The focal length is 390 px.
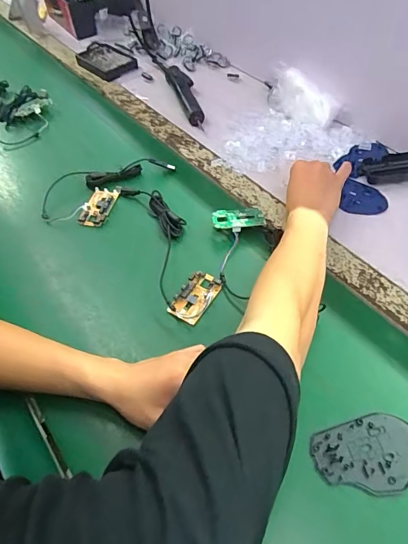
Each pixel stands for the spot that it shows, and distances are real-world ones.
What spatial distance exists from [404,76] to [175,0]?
2.039 feet

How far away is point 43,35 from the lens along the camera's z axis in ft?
3.907

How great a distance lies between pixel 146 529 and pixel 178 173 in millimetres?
617

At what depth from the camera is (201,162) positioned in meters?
0.720

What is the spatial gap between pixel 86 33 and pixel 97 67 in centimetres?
22.6

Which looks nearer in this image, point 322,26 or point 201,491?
point 201,491

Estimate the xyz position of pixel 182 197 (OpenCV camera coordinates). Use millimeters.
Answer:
(-37, -128, 670)

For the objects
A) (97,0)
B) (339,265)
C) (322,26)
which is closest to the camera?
(339,265)

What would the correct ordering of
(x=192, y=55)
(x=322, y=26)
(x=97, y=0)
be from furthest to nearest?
(x=97, y=0), (x=192, y=55), (x=322, y=26)

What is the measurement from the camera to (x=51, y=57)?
3.552 ft

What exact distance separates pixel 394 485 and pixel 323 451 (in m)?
0.071

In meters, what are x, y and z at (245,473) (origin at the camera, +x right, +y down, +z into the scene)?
(0.023, 0.112, 0.218)

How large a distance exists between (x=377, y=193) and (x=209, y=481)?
0.578 meters

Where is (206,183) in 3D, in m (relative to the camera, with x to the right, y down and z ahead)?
(0.005, -0.156, 0.690)

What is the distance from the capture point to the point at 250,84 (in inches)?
36.41

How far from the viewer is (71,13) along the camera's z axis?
3.675 ft

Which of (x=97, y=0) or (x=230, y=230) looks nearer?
(x=230, y=230)

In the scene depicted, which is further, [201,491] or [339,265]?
[339,265]

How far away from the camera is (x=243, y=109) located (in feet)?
2.741

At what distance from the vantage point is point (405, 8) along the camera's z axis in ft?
1.924

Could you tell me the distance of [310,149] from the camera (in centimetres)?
73.2

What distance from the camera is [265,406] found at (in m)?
0.263

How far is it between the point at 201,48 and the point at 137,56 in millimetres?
168
